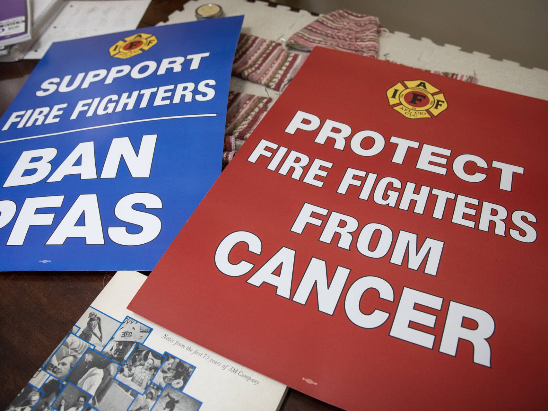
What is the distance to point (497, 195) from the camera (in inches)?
24.5

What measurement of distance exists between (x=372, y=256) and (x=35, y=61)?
0.94 m

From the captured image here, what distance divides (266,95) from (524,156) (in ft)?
1.62

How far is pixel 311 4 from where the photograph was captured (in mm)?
1045

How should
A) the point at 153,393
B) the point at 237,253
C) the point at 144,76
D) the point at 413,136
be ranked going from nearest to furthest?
the point at 153,393 < the point at 237,253 < the point at 413,136 < the point at 144,76

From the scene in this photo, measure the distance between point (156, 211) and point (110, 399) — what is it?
28 cm

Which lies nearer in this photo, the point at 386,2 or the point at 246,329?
the point at 246,329

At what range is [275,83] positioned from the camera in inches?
32.4

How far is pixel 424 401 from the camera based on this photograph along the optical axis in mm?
462

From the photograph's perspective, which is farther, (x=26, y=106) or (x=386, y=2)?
(x=386, y=2)

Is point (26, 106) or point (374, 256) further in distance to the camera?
point (26, 106)

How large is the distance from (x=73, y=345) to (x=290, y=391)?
0.99 ft

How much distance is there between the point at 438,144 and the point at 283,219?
1.03ft

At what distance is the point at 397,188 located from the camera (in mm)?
635

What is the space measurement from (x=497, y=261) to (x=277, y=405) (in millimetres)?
361

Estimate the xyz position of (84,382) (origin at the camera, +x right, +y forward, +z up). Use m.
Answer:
(-0.25, 0.50, -0.23)

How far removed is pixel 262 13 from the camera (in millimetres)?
1011

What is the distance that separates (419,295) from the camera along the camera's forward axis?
0.53 metres

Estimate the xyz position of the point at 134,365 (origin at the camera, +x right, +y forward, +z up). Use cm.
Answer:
(-18, 51, -21)

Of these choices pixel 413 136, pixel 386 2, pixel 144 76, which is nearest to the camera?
pixel 413 136

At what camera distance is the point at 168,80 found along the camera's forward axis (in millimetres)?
818

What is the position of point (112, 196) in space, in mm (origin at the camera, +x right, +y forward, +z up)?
(-272, 655, 15)

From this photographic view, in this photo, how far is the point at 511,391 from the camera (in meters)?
0.46
